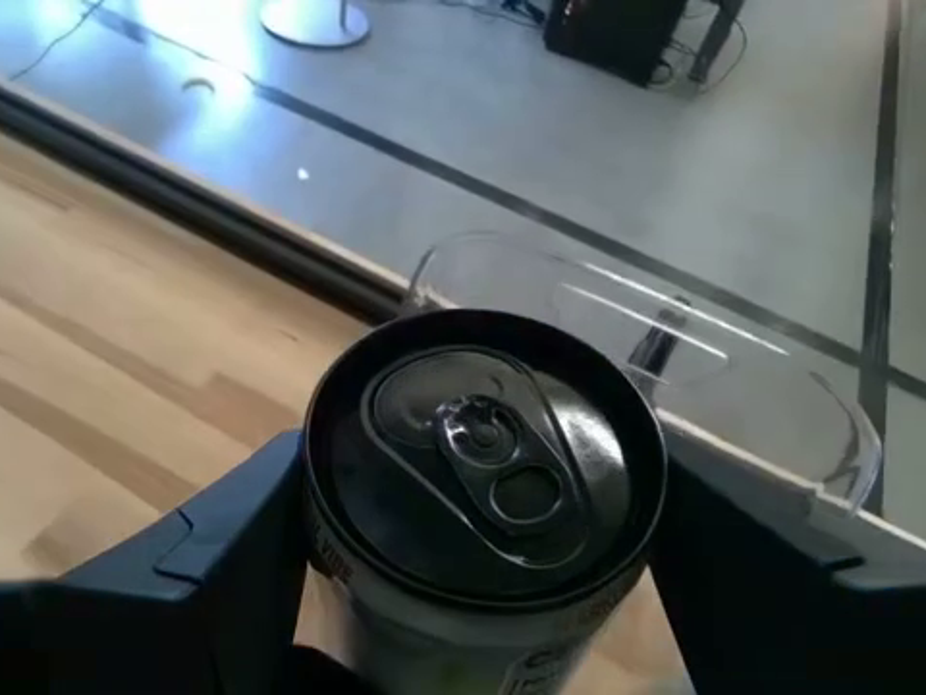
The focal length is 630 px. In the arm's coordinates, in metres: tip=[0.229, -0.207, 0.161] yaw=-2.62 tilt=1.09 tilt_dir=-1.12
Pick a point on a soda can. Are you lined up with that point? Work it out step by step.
Soda can: at (483, 464)
Where the gripper would land if it went straight down: (479, 456)
Gap right in the image ≈ -0.005 m
Gap up in the image ≈ -0.015 m
Image right, in the arm's axes = (cos(yaw), sin(yaw)) = (cos(-2.62), sin(-2.62)) = (-0.867, -0.498)
Image up, in the arm's axes = (-sin(yaw), cos(yaw)) = (0.498, -0.867)
Move = gap right × image right + gap up × image up = -0.005 × (-0.867, -0.498) + (-0.015) × (0.498, -0.867) = (-0.003, 0.015) m
Target = tip + move = (0.229, -0.207) + (-0.003, 0.015) = (0.226, -0.192) m
Distance to move = √((-0.003)² + 0.015²) = 0.015 m
Lined up (within 0.02 m)? 0.015 < 0.02, so yes
